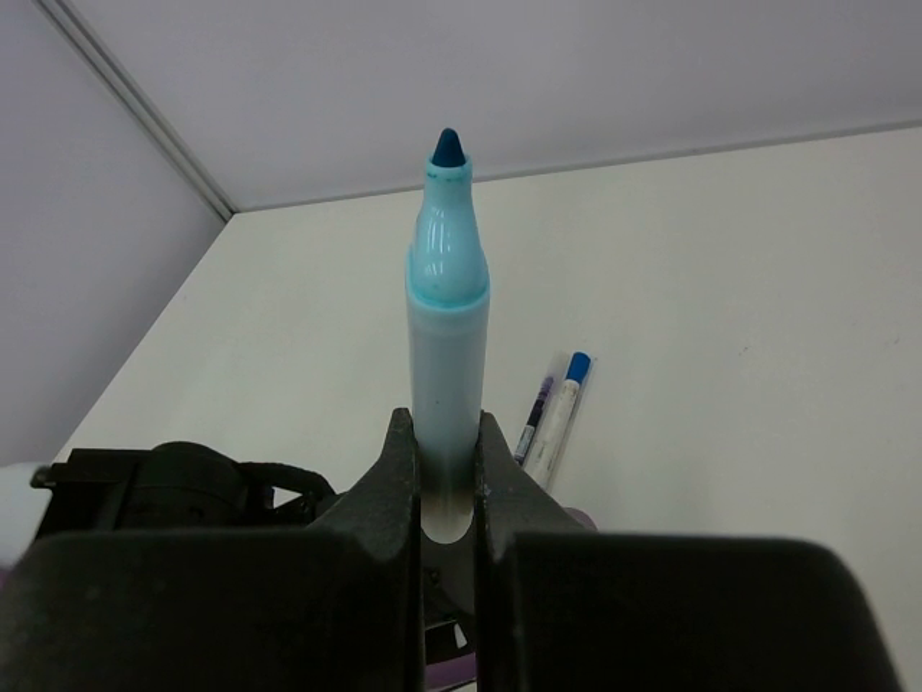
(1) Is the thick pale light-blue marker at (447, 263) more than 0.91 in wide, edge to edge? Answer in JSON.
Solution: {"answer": false}
